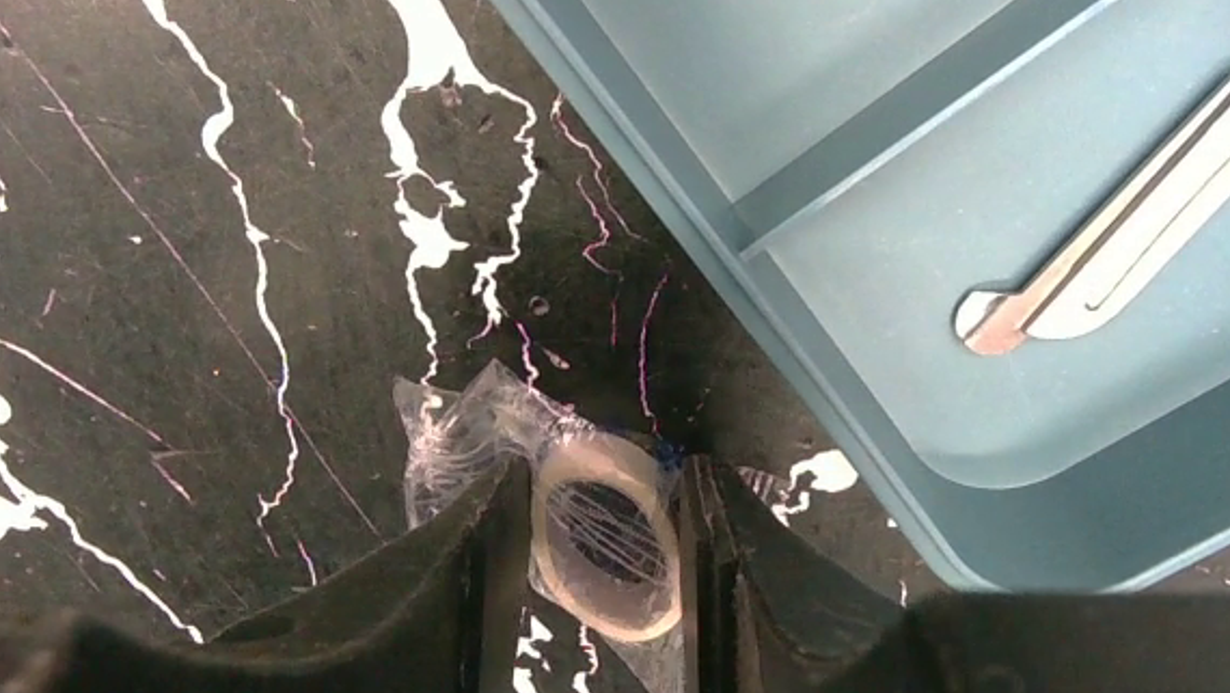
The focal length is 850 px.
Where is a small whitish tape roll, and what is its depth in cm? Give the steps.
Position in the image: (588, 549)
Edge pixels: (599, 434), (611, 637)
Size in the image = √((611 − 599)² + (637 − 434)²) = 203 px
Physical size ≈ 3.8 cm
Depth = focal length × physical size ÷ size in the image = 850 × 3.8 ÷ 203 = 15.9 cm
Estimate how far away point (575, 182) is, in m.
0.133
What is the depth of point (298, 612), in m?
0.078
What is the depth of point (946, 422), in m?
0.146
